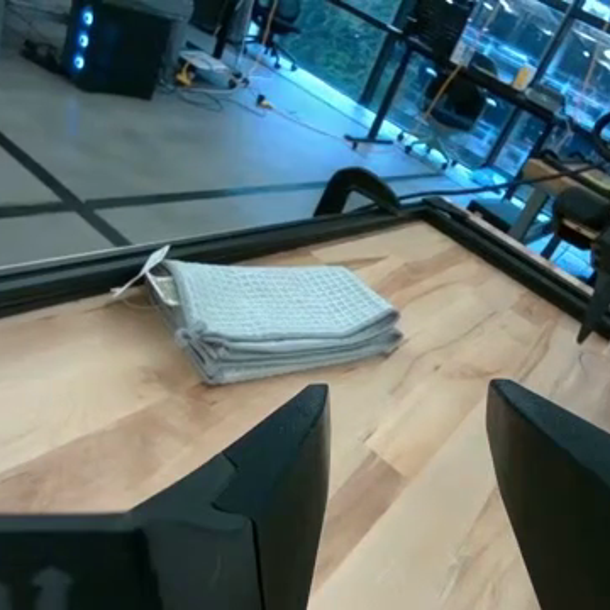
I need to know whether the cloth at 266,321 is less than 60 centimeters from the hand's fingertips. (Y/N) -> Y
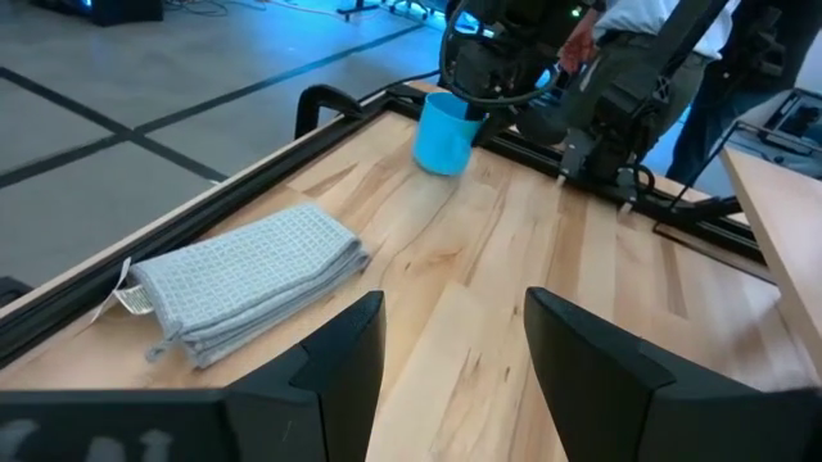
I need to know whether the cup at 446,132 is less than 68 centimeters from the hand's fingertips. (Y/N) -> Y
